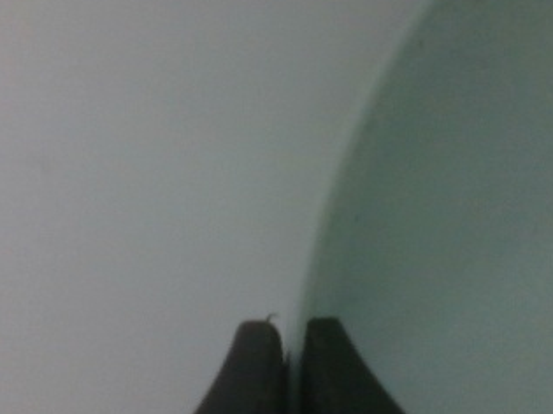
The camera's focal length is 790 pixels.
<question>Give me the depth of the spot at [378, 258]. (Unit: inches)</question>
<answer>6.0 inches</answer>
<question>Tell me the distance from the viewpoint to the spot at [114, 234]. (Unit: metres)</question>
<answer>0.187 metres</answer>
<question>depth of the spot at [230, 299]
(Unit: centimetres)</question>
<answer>19.1 centimetres</answer>
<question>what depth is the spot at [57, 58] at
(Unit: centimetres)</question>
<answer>18.5 centimetres</answer>
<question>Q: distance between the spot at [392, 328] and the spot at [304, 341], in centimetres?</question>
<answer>4.9 centimetres</answer>
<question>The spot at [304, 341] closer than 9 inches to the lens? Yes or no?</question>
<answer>yes</answer>
